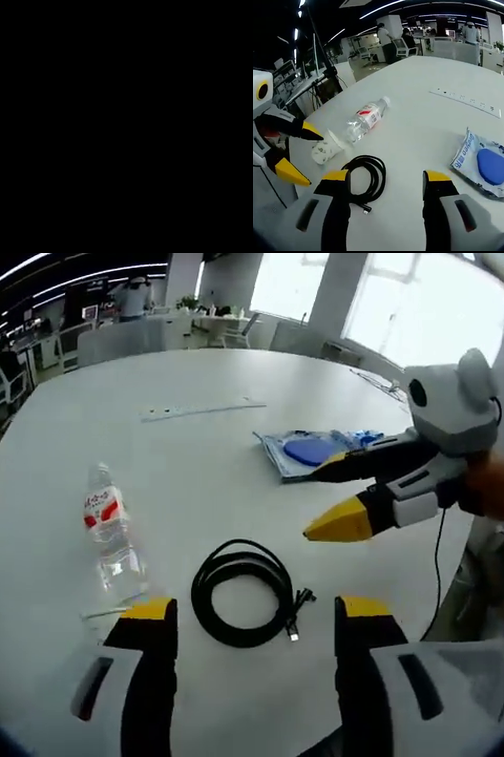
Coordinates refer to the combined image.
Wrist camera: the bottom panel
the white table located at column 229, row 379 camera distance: 58.2 cm
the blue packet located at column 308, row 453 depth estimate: 38.8 cm
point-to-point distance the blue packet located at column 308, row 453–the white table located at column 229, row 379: 38.0 cm
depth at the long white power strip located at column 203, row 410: 43.8 cm
